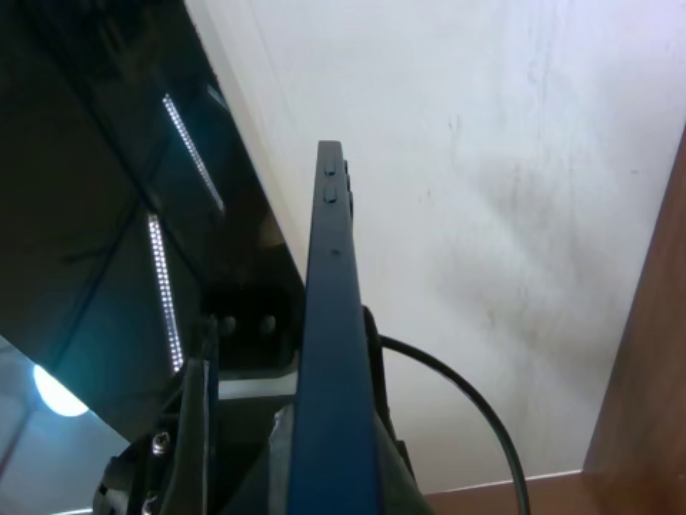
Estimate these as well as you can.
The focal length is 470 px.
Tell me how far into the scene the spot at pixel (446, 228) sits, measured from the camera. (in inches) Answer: 18.7 in
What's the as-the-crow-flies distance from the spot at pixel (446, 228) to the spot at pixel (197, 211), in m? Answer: 0.249 m
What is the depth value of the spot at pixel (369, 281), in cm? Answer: 52.5 cm
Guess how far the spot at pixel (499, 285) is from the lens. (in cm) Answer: 53.5 cm
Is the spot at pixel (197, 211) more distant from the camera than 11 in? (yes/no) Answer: yes
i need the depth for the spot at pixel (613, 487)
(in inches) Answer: 29.4 in
